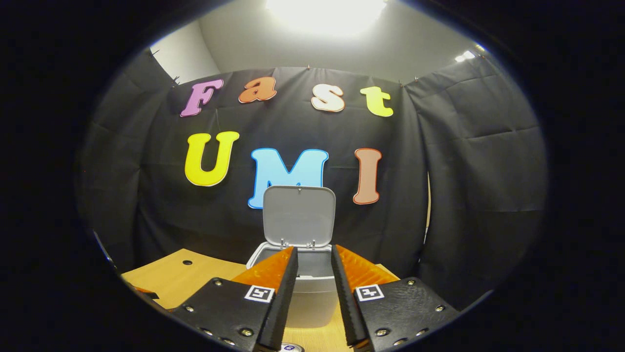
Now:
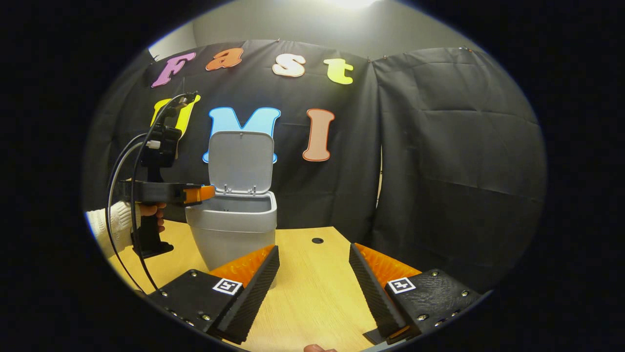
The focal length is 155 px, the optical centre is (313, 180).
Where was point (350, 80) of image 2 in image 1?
[391, 111]
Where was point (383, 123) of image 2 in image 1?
[428, 156]
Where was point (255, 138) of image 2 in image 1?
[314, 193]
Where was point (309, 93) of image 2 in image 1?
[353, 130]
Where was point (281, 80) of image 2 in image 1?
[323, 116]
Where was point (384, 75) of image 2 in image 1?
[421, 101]
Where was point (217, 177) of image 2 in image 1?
[274, 231]
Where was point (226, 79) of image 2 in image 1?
[264, 115]
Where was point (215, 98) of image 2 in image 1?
[255, 137]
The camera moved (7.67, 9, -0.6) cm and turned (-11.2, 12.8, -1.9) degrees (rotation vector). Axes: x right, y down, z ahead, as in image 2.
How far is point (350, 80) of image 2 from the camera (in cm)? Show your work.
Match in image 1: (391, 111)
Lens distortion: too large to triangulate
Depth ≈ 73.2 cm
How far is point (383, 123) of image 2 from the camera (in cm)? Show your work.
Match in image 1: (428, 156)
Lens distortion: too large to triangulate
Depth ≈ 72.1 cm
